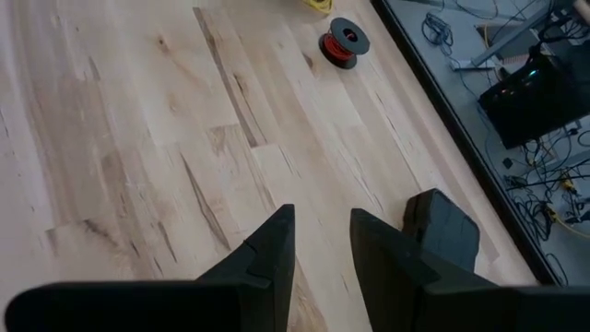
The end effector points straight at the spool at 345,44 after shifting 0.056 m right and 0.071 m up.
Looking through the camera, the spool at 345,44 is about 0.412 m away.
